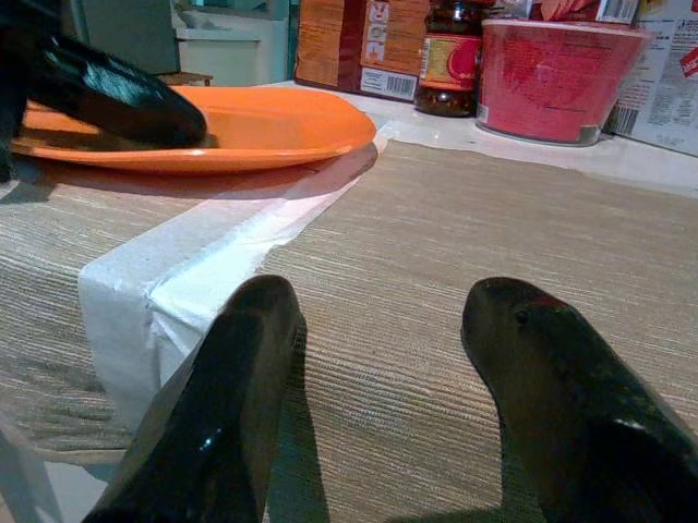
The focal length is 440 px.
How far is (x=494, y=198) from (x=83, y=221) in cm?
17.2

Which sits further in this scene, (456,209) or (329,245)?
(456,209)

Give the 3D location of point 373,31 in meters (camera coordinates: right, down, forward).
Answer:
(0.028, -0.246, 0.476)

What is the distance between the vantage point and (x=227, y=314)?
0.09 meters

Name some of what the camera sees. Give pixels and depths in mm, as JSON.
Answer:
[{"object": "white strip", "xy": [173, 286], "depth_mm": 121}]

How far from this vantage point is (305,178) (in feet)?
0.69

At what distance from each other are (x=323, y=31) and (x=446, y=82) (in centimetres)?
17.2

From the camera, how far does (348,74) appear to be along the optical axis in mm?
509

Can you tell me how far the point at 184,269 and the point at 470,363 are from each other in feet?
0.27

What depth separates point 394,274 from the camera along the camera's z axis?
5.31 inches

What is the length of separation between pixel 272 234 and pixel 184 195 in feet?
0.16

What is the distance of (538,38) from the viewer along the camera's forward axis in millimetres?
324

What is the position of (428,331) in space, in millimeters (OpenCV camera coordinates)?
(20, 19, 110)

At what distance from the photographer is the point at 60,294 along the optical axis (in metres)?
0.13

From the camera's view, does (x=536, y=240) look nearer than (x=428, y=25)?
Yes

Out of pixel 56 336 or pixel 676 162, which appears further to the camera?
pixel 676 162

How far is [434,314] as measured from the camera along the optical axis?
11.7 centimetres

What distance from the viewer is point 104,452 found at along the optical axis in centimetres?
15.9
